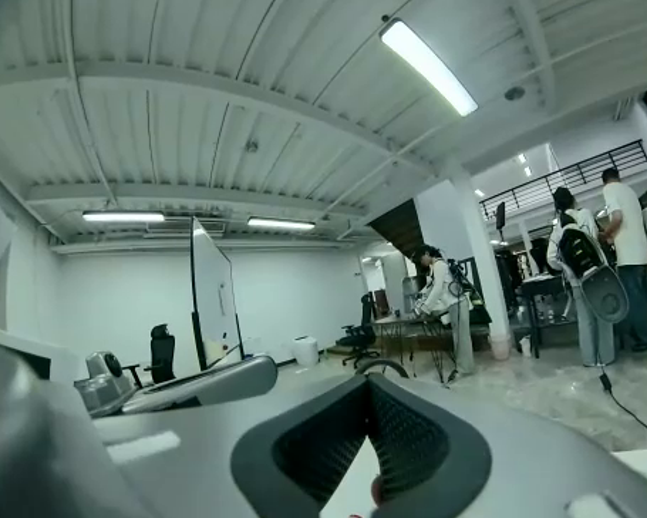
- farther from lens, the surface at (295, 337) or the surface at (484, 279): the surface at (295, 337)
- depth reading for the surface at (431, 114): 196 cm
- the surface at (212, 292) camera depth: 152 cm
